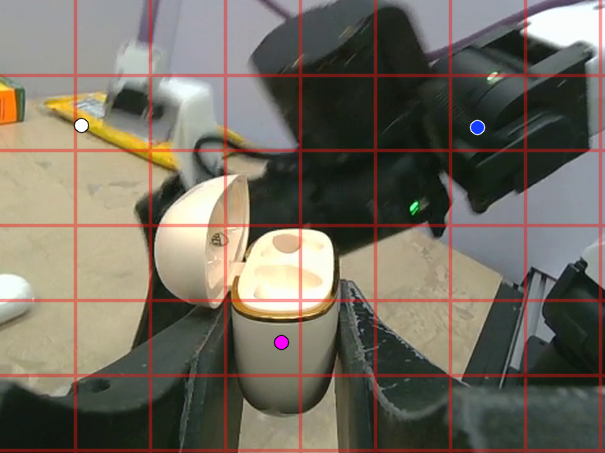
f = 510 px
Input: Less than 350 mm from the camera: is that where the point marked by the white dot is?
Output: nope
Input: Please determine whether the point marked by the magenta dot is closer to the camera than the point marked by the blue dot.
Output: yep
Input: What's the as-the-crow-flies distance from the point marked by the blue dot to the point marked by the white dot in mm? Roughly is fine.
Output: 627 mm
